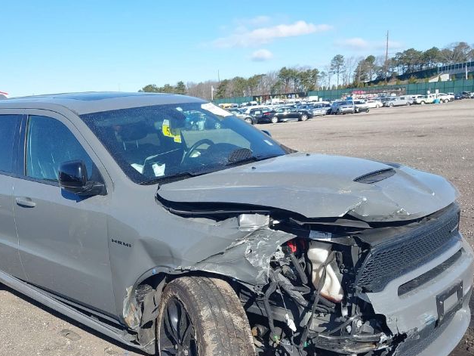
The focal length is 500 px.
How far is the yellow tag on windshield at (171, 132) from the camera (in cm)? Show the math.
Edges: (162, 123), (181, 141)
Real size ≈ 20.0 cm
Size in the image = √((181 − 162)² + (141 − 123)²) = 26 px
Depth = focal length × real size / size in the image = 500 × 20.0 / 26 = 384.6 cm
